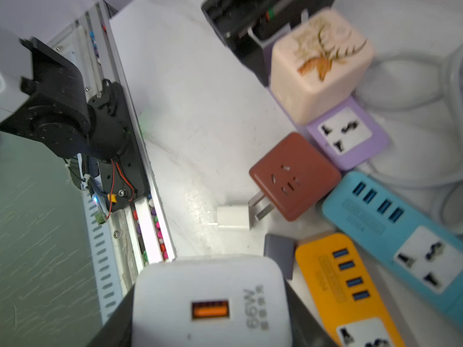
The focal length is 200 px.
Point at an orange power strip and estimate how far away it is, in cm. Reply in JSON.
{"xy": [325, 274], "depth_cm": 17.4}
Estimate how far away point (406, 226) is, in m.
0.16
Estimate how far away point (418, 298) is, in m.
0.17
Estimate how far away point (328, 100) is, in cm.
17.3
